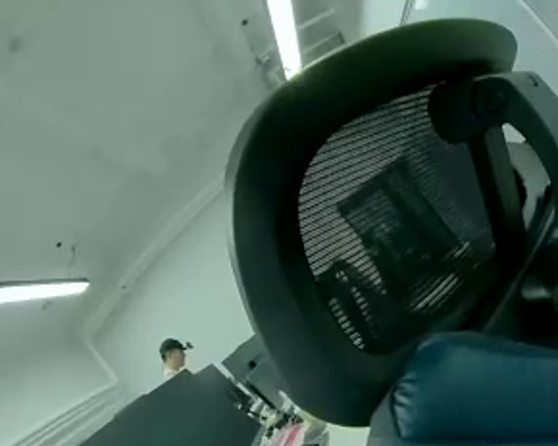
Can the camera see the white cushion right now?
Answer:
no
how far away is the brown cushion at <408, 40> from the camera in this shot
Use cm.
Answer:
can't see any brown cushion
Checking: how far is point <391, 445> from point <414, 433>? Use cm.
Answer:
1.2
Give a pixel on a blue cushion, and its distance along the optical axis in cm.
Answer:
<522, 395>, 8.7 cm
